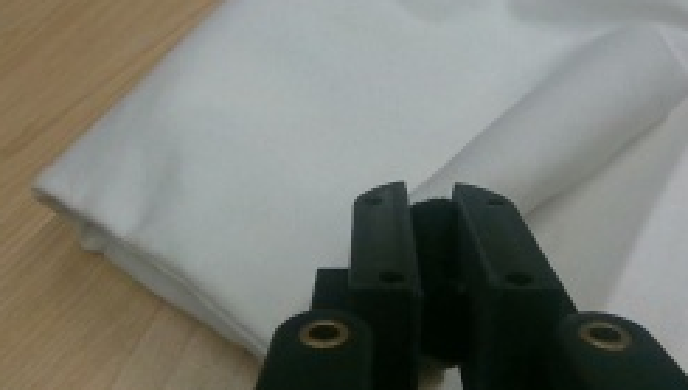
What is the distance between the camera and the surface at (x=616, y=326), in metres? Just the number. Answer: 0.070
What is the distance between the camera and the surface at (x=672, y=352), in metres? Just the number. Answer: 0.145
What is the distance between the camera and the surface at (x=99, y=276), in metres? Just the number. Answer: 0.184
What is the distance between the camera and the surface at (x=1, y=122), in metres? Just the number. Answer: 0.231
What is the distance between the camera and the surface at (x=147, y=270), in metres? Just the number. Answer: 0.172
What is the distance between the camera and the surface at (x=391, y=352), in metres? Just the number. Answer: 0.076
